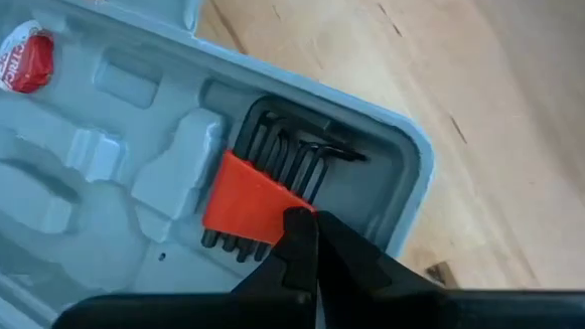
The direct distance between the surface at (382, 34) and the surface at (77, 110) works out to one hundred twenty millimetres.
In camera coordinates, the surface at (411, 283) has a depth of sixty-one millimetres.
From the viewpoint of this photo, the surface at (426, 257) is one hundred four millimetres away.
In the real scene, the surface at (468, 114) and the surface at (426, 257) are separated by forty-six millimetres, point to point.
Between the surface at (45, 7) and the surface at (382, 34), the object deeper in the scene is the surface at (45, 7).
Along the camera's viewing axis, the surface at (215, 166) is one hundred sixteen millimetres out.
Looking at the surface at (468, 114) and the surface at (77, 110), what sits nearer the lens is the surface at (468, 114).
